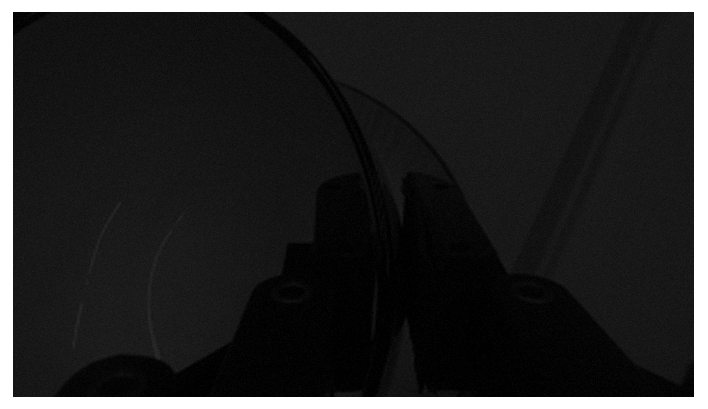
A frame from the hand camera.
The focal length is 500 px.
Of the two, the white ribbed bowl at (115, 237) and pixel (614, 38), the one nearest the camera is the white ribbed bowl at (115, 237).
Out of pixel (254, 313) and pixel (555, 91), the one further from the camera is pixel (555, 91).
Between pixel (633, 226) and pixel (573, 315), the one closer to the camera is pixel (573, 315).
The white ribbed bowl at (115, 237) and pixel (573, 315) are 12.5 cm apart.
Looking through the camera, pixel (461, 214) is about 9.4 cm away.
